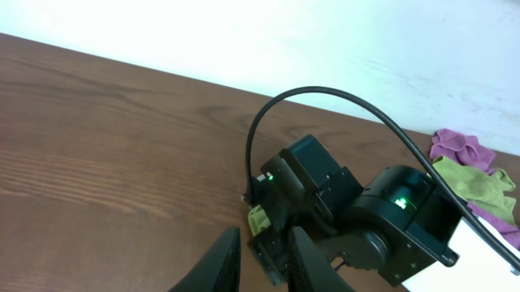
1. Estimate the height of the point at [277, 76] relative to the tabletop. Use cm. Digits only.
5.3
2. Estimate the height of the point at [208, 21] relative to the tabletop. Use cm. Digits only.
13.8
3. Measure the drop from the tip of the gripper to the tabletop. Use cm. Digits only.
37.3
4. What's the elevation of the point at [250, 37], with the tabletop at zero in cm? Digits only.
13.0
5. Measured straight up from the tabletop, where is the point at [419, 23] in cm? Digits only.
26.4
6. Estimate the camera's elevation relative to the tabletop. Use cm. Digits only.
46.8
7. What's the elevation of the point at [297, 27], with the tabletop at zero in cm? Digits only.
18.1
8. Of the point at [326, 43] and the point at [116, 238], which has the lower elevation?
point at [116, 238]
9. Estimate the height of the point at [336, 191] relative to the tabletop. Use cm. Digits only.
26.7
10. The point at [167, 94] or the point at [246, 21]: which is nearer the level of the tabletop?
point at [167, 94]
